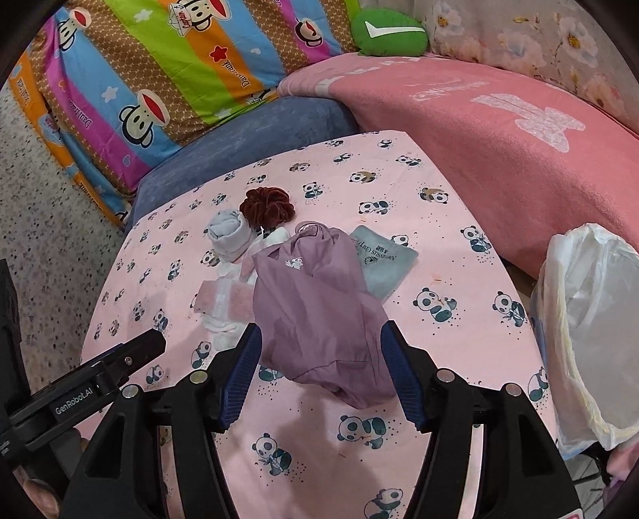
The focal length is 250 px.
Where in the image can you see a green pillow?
(387, 32)

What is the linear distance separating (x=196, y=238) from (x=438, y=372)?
0.361 metres

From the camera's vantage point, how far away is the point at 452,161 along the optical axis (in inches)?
14.86

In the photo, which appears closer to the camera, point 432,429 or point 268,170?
point 432,429

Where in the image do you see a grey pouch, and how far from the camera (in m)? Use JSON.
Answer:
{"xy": [381, 260], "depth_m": 0.221}

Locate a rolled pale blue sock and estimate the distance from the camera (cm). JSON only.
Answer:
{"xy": [227, 236], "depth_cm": 24.9}

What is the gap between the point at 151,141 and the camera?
65.1 cm

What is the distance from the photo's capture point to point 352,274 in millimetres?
193

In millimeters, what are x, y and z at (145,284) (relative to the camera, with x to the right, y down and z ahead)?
(-278, 24, 319)

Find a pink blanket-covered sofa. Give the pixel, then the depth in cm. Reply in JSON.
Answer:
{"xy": [499, 131], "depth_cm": 25.7}

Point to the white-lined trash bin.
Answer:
(592, 331)

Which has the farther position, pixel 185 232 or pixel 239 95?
pixel 239 95

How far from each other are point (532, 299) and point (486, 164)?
0.237 m

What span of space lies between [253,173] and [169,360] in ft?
1.075

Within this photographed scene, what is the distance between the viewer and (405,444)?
0.132 metres

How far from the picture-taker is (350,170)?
33.0 cm

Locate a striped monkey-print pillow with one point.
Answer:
(160, 72)

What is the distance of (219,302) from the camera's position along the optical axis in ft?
0.746

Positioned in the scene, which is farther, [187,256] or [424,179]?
[187,256]

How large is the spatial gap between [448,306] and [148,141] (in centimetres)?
99.1

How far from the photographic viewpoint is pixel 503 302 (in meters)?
0.166

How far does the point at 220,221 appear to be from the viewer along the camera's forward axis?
254 millimetres

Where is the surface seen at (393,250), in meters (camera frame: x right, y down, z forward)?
(0.067, -0.017, 0.223)
